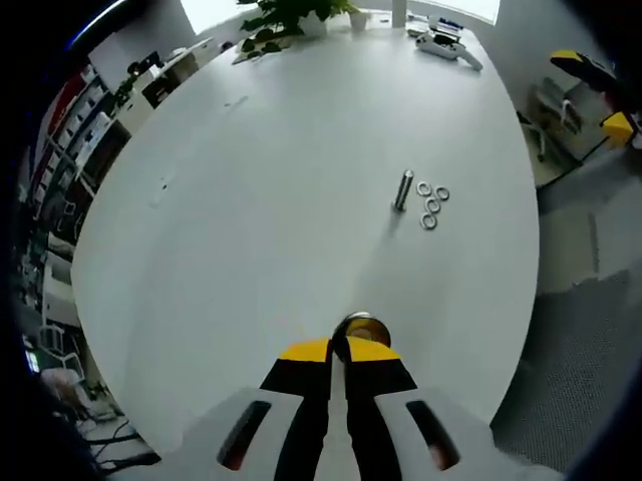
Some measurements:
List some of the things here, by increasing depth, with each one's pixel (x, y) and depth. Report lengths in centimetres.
- silver metal bolt: [398, 204], 21.2 cm
- metal washer: [442, 192], 22.5 cm
- metal washer: [423, 188], 22.9 cm

